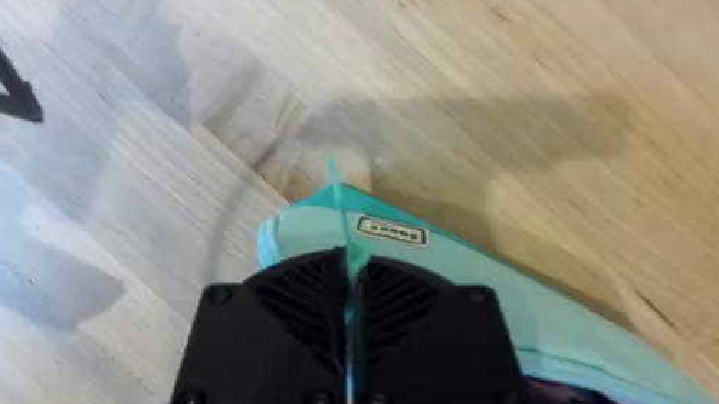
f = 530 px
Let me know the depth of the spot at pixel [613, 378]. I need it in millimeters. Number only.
210

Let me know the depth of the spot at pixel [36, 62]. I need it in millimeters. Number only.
285

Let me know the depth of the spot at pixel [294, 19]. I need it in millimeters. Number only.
278

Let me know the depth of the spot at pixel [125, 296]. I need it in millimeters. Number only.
297

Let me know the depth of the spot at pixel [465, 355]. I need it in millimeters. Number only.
122

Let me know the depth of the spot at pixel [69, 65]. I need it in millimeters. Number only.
284

